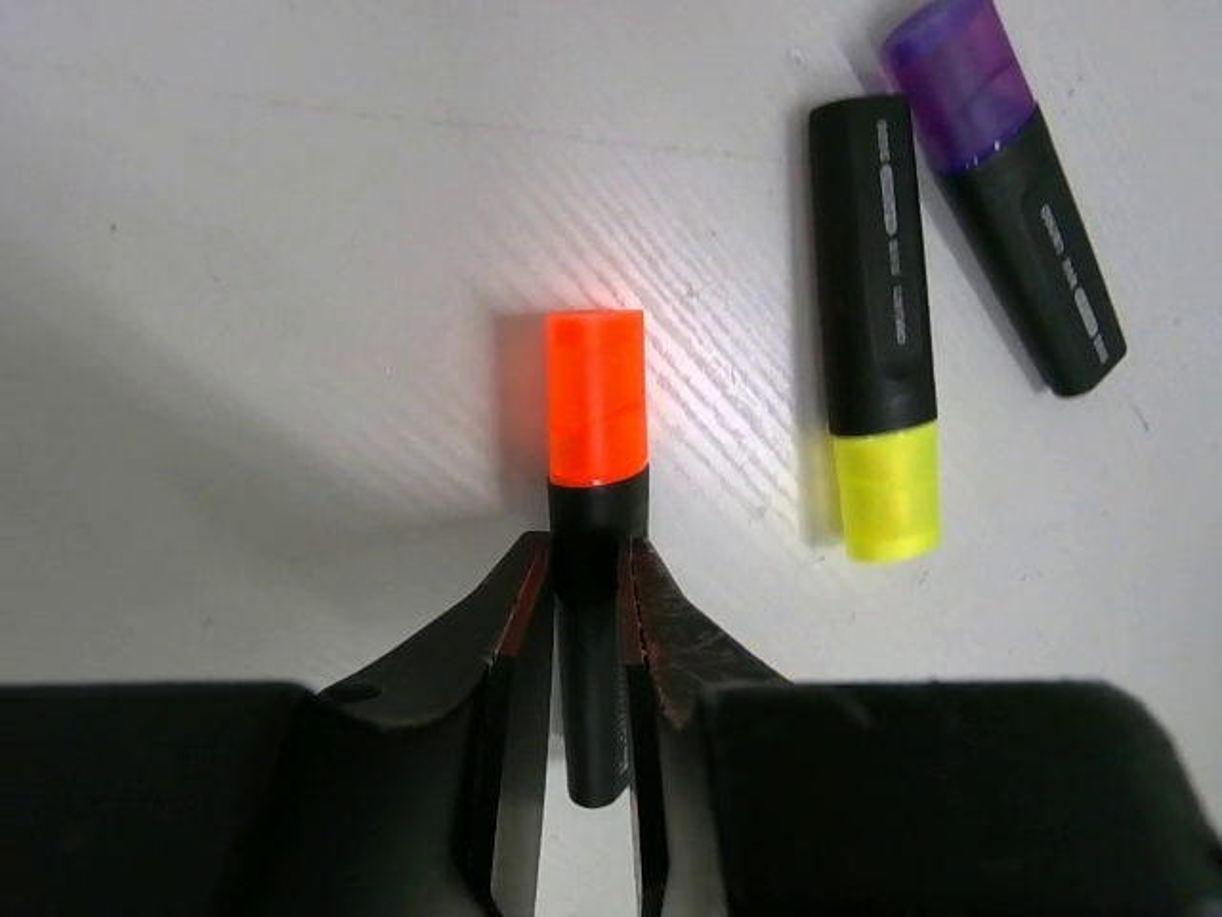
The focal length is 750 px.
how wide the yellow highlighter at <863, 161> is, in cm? approx. 2.4 centimeters
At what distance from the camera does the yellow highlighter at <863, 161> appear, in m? approx. 0.157 meters
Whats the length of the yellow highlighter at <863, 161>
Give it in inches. approx. 4.0 inches
